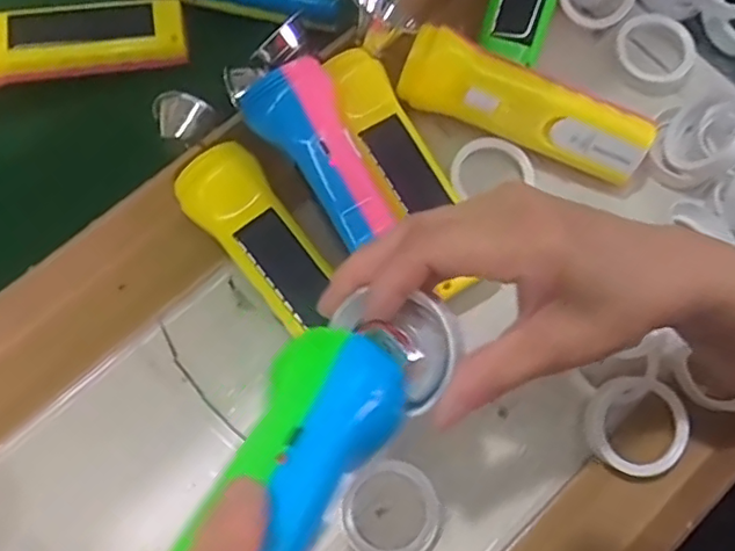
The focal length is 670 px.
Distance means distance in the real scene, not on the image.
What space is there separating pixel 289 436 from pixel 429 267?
0.075m

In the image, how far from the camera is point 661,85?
0.443 metres

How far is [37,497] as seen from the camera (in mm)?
373

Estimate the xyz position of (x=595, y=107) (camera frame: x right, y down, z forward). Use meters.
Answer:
(0.134, -0.099, 0.394)

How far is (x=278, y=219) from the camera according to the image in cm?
38.2

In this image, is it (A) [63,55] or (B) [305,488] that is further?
(A) [63,55]

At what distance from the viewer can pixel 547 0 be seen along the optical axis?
0.404 metres

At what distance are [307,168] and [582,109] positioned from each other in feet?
0.548

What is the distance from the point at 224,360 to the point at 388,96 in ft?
0.608

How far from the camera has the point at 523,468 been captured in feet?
1.265

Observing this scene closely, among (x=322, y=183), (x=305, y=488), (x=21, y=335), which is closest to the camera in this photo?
(x=305, y=488)

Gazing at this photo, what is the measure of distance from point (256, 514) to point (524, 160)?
0.310 metres

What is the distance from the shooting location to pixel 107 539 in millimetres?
369

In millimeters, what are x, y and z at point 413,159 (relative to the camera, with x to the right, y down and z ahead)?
(27, -69, 397)

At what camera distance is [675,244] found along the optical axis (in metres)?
0.269

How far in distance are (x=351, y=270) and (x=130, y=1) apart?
11.73 inches

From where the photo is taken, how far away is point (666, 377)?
38.8 cm

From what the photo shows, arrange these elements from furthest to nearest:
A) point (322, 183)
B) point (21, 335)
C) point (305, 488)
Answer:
point (21, 335) → point (322, 183) → point (305, 488)

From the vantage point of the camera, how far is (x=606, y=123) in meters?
0.395

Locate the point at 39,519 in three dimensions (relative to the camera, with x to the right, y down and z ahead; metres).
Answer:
(-0.180, 0.134, 0.369)

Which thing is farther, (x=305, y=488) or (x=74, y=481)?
(x=74, y=481)

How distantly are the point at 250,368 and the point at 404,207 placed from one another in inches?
5.14

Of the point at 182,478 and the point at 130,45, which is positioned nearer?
the point at 182,478
